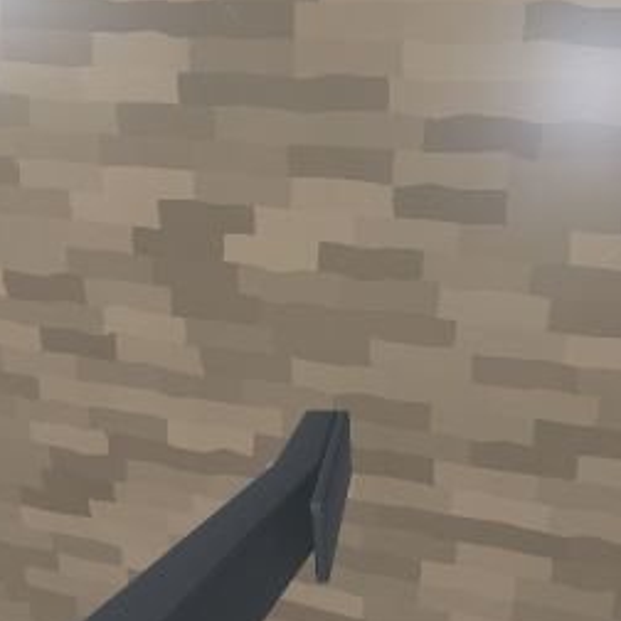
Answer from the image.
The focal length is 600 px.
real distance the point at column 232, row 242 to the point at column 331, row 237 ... 4.6 cm
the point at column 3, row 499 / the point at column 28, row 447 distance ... 4.2 cm
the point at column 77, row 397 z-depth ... 33.7 cm
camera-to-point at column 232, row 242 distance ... 27.8 cm
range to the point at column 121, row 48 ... 27.2 cm
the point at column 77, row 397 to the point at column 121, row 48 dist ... 17.3 cm
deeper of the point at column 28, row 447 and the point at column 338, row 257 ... the point at column 28, row 447
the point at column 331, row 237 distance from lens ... 25.9 cm
